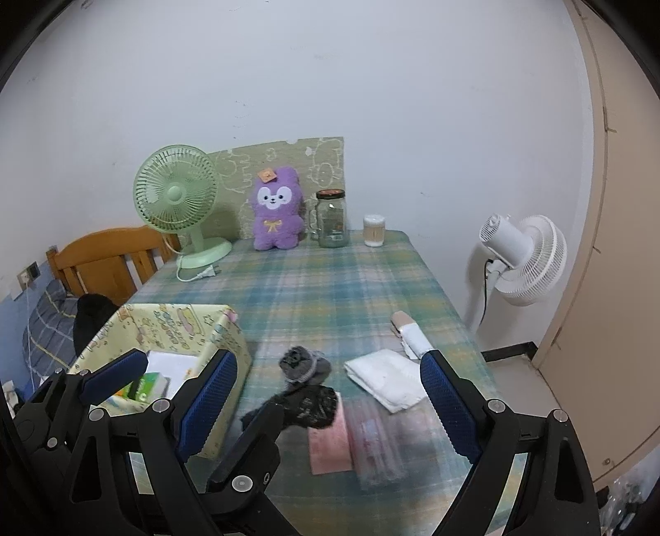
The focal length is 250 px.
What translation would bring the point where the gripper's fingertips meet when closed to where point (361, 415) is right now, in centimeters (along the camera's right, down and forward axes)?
(3.5, 10.1, 11.0)

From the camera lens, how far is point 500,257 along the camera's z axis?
591 millimetres

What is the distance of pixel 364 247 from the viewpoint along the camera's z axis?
0.63 metres

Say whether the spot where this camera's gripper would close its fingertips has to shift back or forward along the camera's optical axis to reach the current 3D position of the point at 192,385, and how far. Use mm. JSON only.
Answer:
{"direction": "back", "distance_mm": 46}

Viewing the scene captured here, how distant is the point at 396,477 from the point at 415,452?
0.04 m

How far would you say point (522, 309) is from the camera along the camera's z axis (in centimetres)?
91.7

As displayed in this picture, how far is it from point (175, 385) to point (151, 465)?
29.3 cm

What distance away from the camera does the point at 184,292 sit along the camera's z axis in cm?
50.0

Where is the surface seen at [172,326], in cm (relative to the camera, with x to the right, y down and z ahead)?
(-20.8, 5.7, 29.3)

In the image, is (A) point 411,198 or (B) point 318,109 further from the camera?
(A) point 411,198

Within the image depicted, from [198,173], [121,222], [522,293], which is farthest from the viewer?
[121,222]

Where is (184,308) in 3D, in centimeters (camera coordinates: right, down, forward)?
(-17.9, 3.0, 28.0)

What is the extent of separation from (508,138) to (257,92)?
0.77 m

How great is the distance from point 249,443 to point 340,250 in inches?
22.36

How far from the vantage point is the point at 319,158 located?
0.63 m

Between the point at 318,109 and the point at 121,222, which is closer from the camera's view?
the point at 318,109

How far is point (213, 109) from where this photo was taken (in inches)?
21.15

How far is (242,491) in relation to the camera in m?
0.06

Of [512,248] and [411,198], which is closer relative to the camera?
[512,248]

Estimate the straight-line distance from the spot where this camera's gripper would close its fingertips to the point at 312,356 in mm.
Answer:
146

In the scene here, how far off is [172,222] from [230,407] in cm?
45.8

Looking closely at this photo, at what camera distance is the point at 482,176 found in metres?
0.63

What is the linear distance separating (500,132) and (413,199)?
39.2cm

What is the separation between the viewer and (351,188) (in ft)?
2.21

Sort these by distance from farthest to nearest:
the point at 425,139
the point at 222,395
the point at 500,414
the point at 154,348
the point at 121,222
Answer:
the point at 121,222 > the point at 425,139 > the point at 154,348 > the point at 222,395 > the point at 500,414

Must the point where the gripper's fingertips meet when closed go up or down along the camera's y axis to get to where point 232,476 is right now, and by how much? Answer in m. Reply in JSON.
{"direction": "down", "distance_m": 0.029}

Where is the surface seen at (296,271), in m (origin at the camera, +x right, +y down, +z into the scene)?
(-0.068, -0.028, 0.547)
